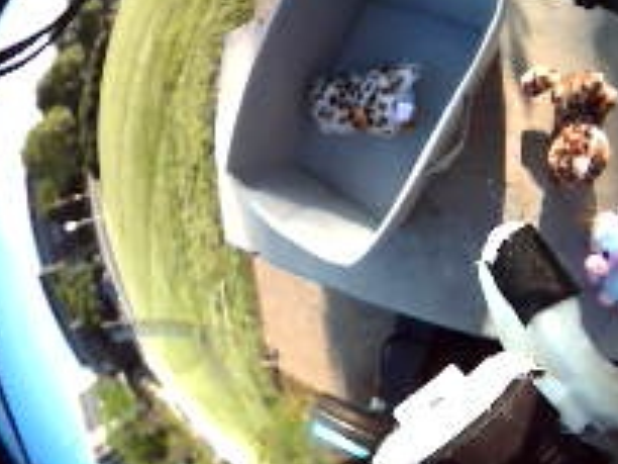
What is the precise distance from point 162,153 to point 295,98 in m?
2.536

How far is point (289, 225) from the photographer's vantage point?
0.291 m

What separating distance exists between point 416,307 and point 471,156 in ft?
0.934

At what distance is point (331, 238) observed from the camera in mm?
287

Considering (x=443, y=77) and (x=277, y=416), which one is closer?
(x=443, y=77)

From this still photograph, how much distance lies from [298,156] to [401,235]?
0.230 meters

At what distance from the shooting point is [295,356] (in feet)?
5.675

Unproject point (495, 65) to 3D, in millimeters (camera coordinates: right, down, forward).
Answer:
(235, -228, 193)

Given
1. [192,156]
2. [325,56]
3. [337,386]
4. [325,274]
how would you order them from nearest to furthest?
[325,56] → [325,274] → [337,386] → [192,156]

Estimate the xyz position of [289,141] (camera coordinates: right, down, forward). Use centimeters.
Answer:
(-3.7, -14.8, 36.9)

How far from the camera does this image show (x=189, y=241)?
2.238m

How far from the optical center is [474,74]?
0.416 ft

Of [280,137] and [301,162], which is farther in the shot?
[301,162]

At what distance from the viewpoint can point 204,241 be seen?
198.6cm

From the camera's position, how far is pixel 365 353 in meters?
1.258

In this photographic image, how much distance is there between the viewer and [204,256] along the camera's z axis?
2.082 meters

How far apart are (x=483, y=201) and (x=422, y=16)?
29.2 cm

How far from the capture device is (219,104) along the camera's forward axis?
0.554 metres

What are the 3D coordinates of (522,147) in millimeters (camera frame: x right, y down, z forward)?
(272, -113, 205)

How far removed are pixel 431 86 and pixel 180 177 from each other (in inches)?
88.22

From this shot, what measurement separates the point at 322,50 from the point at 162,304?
4.486 metres

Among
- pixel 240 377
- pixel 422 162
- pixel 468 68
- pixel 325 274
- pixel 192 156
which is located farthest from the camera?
pixel 240 377
